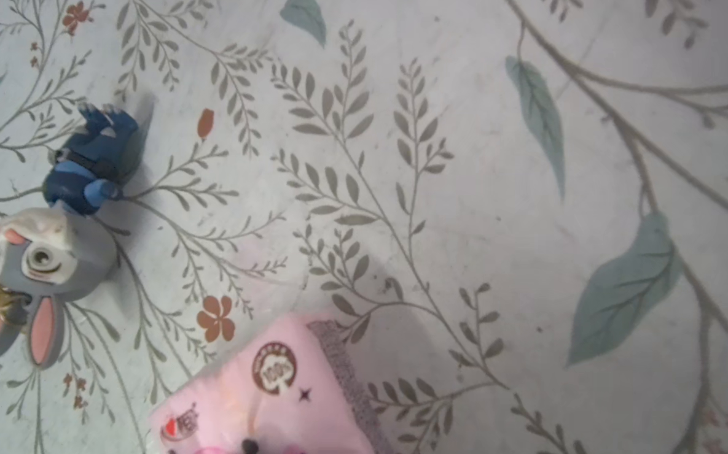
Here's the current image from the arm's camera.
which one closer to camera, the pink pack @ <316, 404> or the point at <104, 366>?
Pretty sure it's the pink pack @ <316, 404>.
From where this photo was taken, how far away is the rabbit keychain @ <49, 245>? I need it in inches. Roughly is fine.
The rabbit keychain @ <49, 245> sits about 5 inches away.
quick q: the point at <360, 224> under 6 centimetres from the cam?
Nope.
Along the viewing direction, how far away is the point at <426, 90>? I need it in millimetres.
Looks like 128 millimetres.
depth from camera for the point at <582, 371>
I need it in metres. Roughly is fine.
Roughly 0.10 metres from the viewpoint.
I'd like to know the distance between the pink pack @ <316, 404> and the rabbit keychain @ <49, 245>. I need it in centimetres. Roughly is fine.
Somewhere around 10 centimetres.
